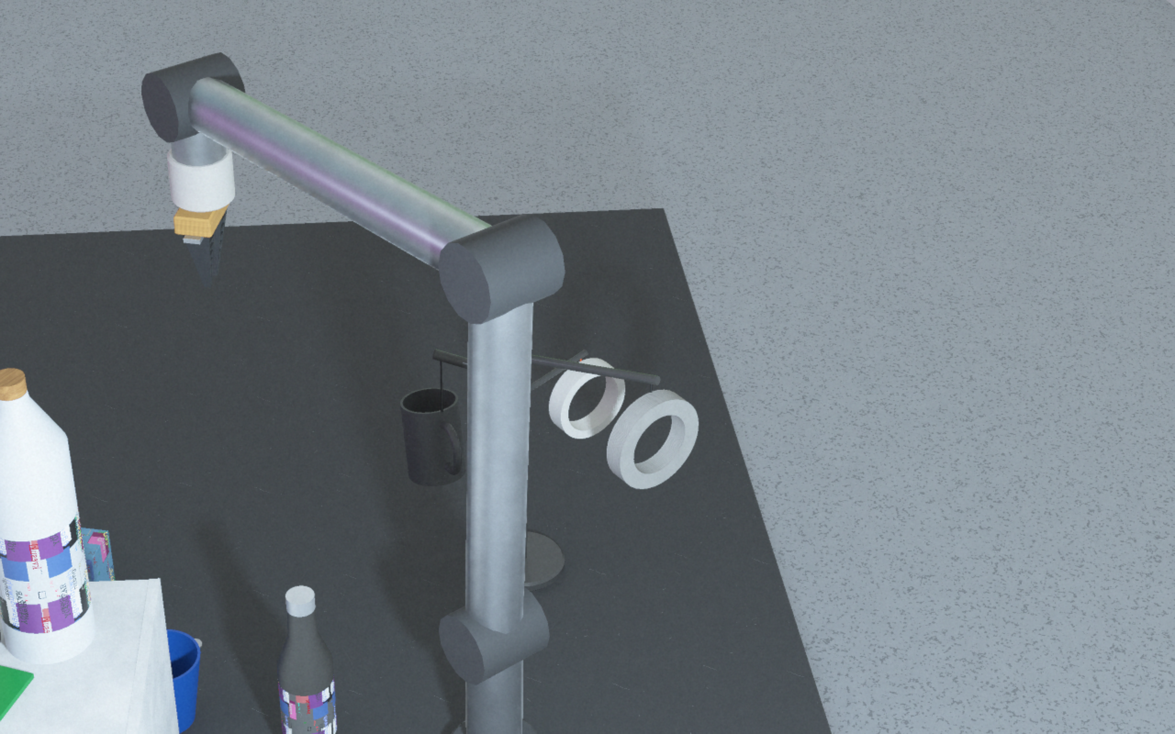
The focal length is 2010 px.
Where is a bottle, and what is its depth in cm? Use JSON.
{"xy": [305, 671], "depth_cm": 213.5}
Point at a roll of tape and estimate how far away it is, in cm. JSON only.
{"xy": [598, 415], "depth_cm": 245.7}
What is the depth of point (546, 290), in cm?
185.3
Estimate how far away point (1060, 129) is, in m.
5.12
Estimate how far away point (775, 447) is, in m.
3.96
